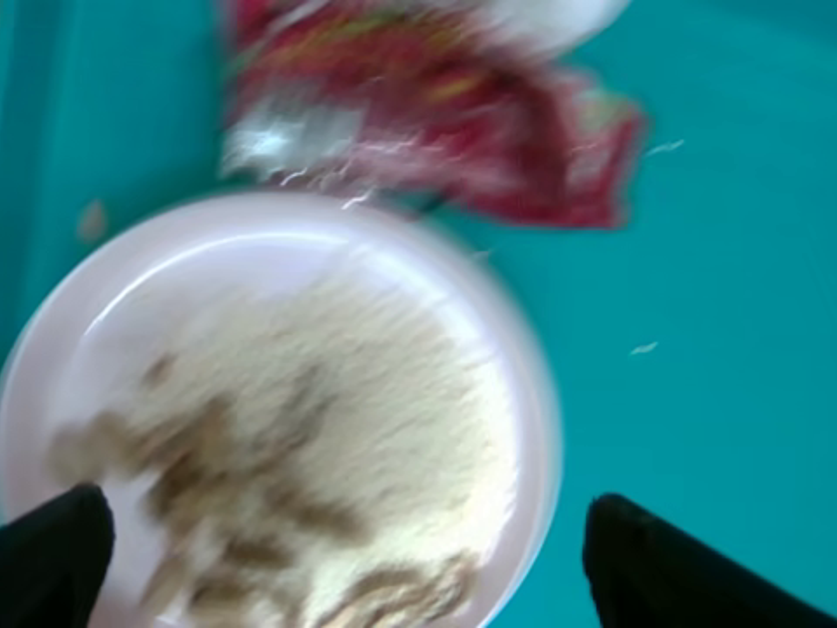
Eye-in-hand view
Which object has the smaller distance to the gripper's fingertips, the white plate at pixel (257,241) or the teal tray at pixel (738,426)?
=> white plate
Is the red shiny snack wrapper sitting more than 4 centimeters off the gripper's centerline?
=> Yes.
